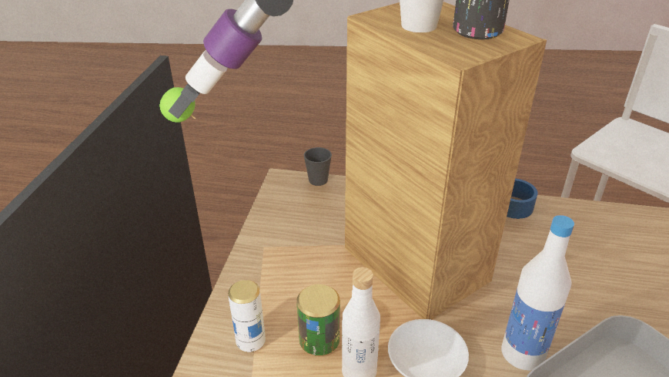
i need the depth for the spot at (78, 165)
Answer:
around 1.034 m
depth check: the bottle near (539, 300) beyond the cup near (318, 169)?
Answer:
no
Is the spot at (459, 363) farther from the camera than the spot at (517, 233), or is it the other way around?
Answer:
the spot at (517, 233)
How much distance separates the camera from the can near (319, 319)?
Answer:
around 0.947 m
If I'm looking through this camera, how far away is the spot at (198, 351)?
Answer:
around 1.017 m
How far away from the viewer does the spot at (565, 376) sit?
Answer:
around 0.970 m
